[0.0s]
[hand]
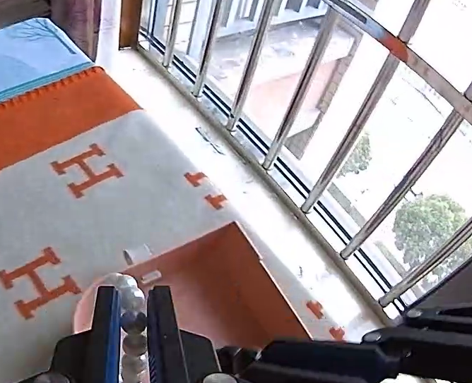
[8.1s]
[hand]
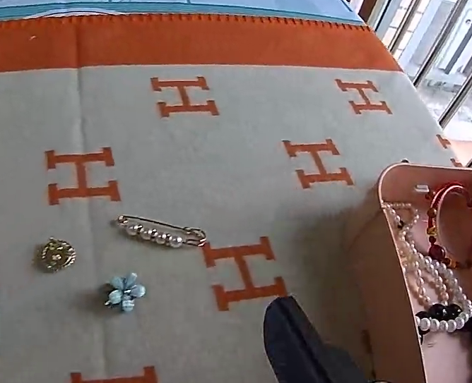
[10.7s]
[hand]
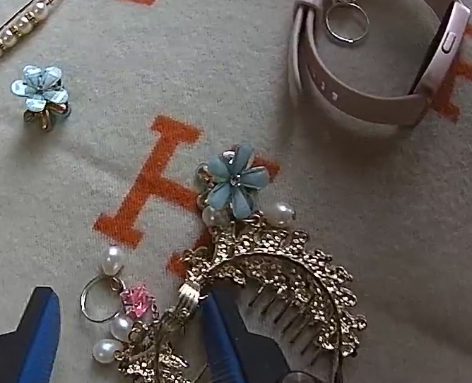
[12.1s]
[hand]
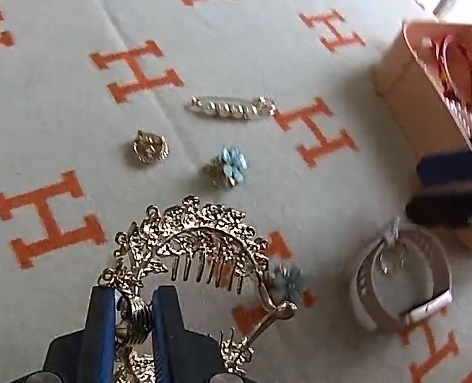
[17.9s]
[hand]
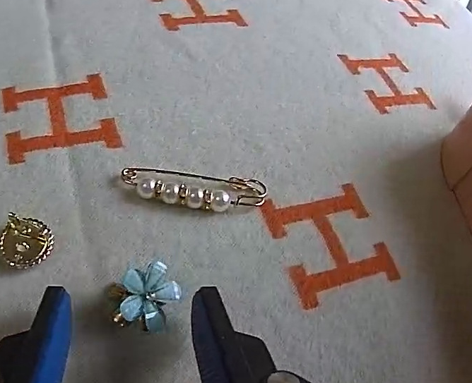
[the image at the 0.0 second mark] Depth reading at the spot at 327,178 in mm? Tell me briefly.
757 millimetres.
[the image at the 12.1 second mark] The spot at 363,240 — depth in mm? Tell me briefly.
254 millimetres or so.
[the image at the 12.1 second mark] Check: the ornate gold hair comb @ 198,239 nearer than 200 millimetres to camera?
Yes.
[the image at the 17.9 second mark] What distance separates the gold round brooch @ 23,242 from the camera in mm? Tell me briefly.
Around 130 millimetres.
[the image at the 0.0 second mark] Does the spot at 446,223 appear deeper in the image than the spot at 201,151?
No.
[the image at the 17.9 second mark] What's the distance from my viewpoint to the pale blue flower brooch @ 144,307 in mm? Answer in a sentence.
The pale blue flower brooch @ 144,307 sits about 121 millimetres away.
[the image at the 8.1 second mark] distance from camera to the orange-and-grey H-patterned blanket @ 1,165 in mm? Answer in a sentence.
I'd say 254 millimetres.
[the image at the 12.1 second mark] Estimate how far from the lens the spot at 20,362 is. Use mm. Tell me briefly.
Somewhere near 170 millimetres.
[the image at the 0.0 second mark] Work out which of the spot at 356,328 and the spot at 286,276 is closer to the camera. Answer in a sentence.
The closer one is the spot at 286,276.
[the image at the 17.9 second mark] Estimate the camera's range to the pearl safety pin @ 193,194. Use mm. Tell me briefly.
153 millimetres from the camera.
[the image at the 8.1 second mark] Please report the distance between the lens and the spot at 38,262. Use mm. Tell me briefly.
Looks like 226 millimetres.
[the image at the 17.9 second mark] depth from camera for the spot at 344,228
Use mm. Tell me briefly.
168 millimetres.
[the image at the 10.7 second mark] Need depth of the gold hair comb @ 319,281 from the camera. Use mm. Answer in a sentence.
It's about 128 millimetres away.
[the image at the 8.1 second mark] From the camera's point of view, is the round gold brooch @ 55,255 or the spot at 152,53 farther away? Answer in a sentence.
I think the spot at 152,53.
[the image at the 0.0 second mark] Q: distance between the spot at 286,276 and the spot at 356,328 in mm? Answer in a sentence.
They're about 472 millimetres apart.
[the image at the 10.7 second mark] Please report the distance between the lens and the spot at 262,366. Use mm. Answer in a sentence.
It's 89 millimetres away.
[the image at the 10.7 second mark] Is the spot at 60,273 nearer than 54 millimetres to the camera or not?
No.
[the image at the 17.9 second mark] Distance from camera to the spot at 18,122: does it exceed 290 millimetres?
No.
